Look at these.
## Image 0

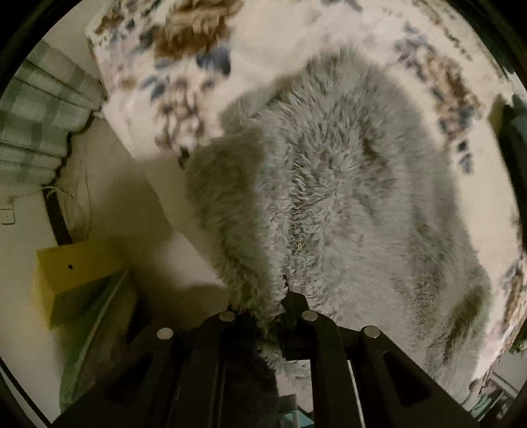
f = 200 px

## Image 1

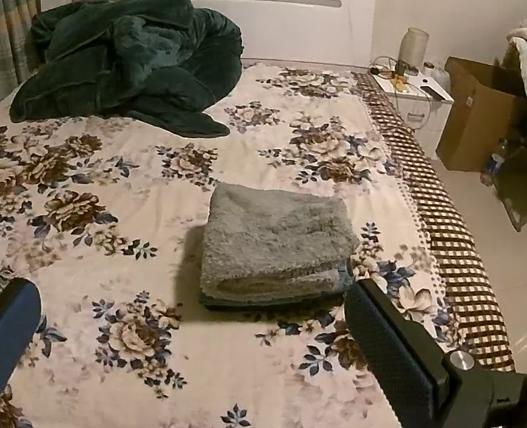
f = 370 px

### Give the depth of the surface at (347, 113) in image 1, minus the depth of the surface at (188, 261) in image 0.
77.9 cm

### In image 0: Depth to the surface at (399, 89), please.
19.0 cm

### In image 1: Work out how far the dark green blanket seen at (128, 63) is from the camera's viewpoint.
116.2 cm

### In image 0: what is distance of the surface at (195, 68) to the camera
17.8 cm

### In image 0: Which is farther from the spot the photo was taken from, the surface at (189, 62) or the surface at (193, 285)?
the surface at (193, 285)

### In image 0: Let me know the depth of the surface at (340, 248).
18.5 cm

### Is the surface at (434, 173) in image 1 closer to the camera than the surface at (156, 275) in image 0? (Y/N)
N

